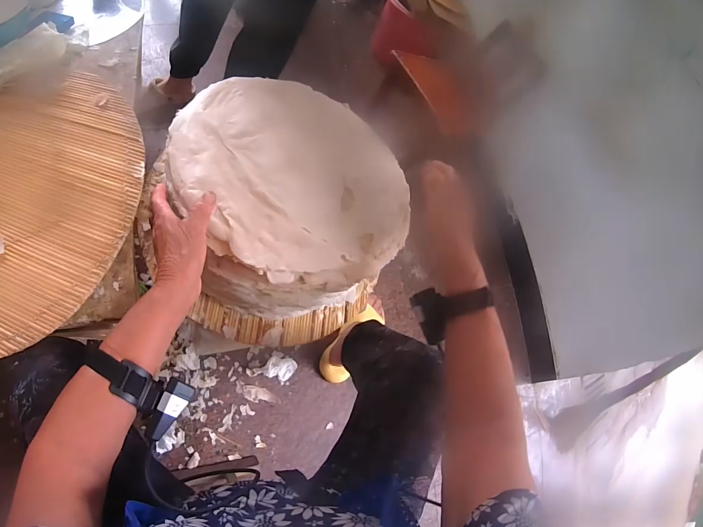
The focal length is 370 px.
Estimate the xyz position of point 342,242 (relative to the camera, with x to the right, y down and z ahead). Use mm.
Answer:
(-11, -27, 465)

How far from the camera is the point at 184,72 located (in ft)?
2.803

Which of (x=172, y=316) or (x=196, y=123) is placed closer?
(x=172, y=316)

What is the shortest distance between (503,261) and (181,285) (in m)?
1.203

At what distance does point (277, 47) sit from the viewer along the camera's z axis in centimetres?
70.8

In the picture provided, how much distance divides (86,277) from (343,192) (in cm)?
34.6

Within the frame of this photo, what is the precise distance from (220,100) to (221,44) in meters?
0.545

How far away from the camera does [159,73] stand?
0.925 meters

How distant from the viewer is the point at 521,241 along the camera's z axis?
49.21 inches

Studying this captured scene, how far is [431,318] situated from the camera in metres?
0.445

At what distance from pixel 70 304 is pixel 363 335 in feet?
1.795

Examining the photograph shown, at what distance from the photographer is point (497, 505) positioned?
8.99 inches

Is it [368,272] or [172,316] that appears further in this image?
[368,272]

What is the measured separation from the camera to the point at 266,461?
72.6 centimetres

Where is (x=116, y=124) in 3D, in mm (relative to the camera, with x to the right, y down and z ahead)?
(-281, -175, 356)

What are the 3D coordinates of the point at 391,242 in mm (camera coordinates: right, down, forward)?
(57, -30, 517)

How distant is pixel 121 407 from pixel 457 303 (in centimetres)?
37.1

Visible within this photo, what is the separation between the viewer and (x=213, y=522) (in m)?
0.233

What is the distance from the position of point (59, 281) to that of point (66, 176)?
0.420 feet

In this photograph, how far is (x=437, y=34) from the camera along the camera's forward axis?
114.8 cm
